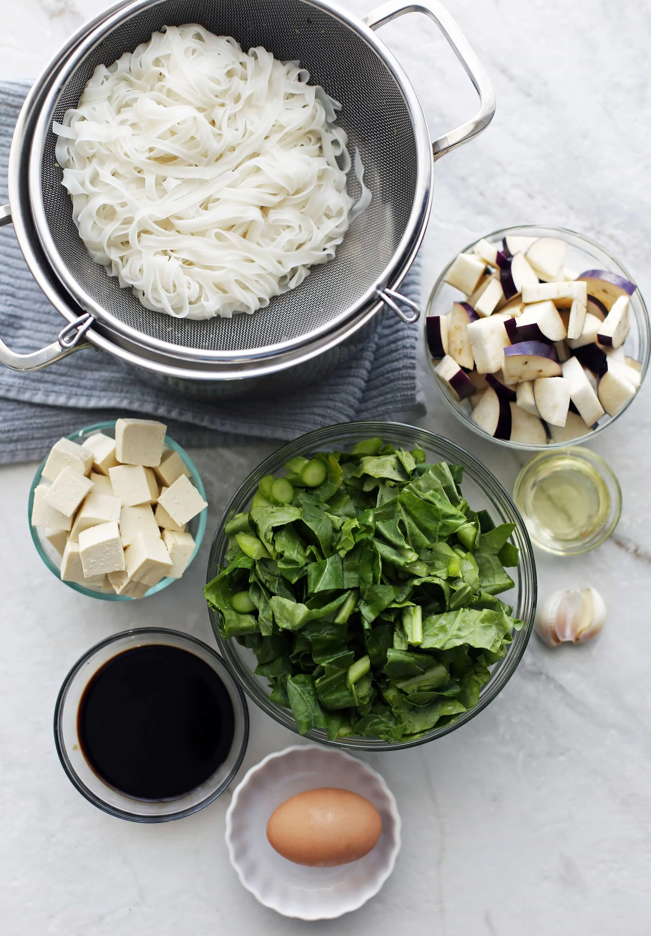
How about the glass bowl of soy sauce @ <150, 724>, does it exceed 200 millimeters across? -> No.
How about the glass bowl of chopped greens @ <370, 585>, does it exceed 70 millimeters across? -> Yes.
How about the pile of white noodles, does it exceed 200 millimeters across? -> No.
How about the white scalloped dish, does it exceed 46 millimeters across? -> Yes.
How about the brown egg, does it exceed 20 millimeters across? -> Yes.
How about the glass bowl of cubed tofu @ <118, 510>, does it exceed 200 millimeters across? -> No.
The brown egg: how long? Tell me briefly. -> Approximately 57 millimeters.
